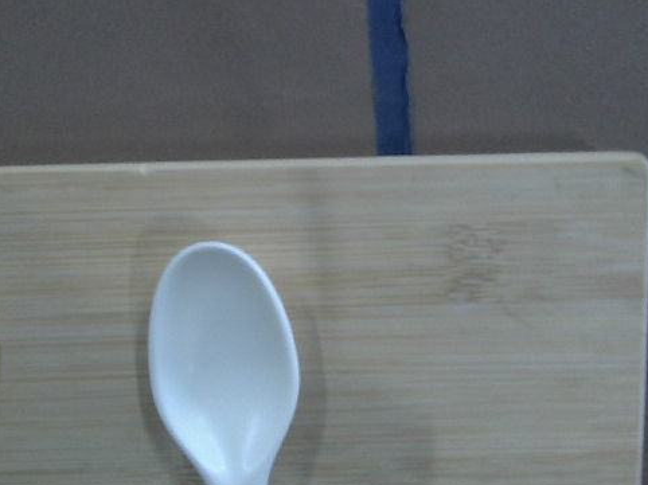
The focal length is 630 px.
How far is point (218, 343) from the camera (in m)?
0.141
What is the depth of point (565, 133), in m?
0.156
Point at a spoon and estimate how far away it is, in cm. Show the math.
Position in the image: (223, 372)
Opposite edges: (157, 409), (293, 409)
Apparent size = 293 - 157 = 136 px
Real size ~ 3.0 cm
Distance = focal length * real size / apparent size = 630 * 3.0 / 136 = 13.9 cm
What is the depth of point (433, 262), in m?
0.148
